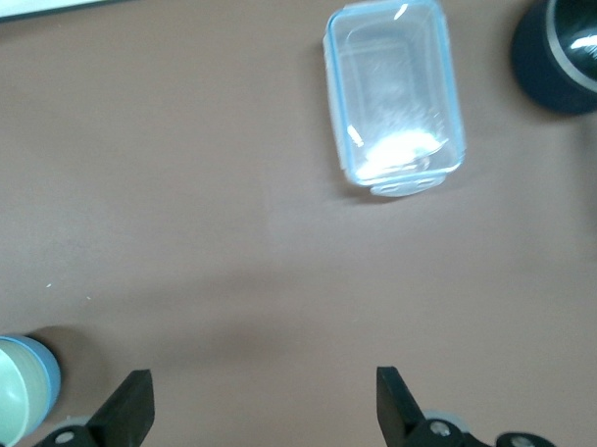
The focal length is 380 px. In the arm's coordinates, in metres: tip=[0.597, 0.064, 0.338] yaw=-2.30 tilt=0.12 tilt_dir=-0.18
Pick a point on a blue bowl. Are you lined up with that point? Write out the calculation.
Blue bowl: at (51, 371)
Spot straight below the gripper: (296, 278)
Offset right in the picture ≈ -0.310 m
Offset up in the picture ≈ -0.108 m
Picture right, in the arm's axes = (cos(yaw), sin(yaw)) = (cos(-2.30), sin(-2.30)) = (-0.666, -0.746)
Picture up, in the arm's axes = (-sin(yaw), cos(yaw)) = (0.746, -0.666)
Move = offset right · picture right + offset up · picture up = -0.310 · (-0.666, -0.746) + (-0.108) · (0.746, -0.666) = (0.126, 0.303) m
Target = tip + move = (0.597, 0.064) + (0.126, 0.303) = (0.723, 0.367) m
Length of the move = √(0.126² + 0.303²) = 0.328 m
Lined up (within 0.02 m)? 0.328 ≥ 0.02, so no
